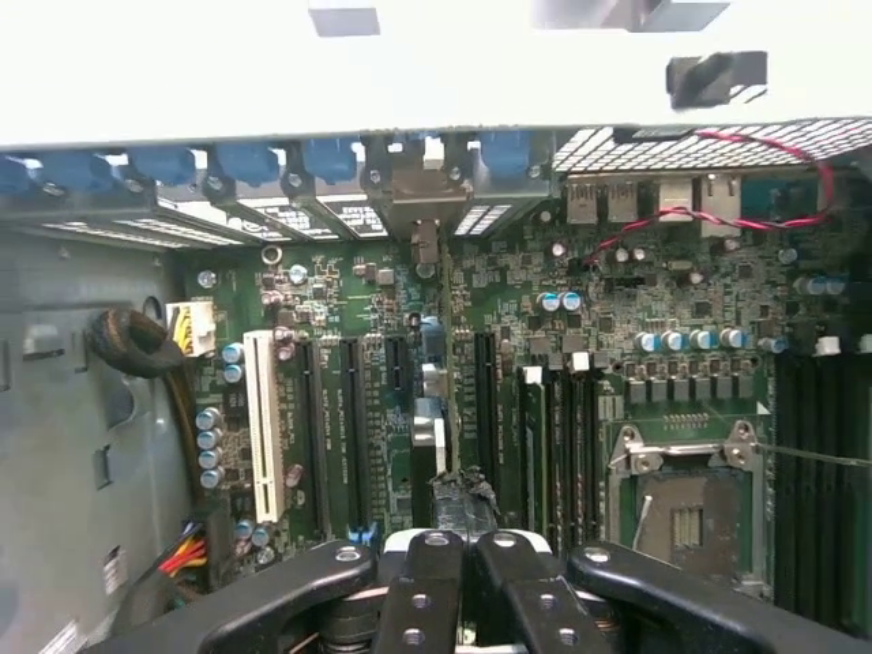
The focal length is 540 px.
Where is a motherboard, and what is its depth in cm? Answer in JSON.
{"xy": [592, 387], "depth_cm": 24.8}
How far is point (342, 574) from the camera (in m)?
0.094
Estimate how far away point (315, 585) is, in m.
0.090
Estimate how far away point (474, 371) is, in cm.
25.0
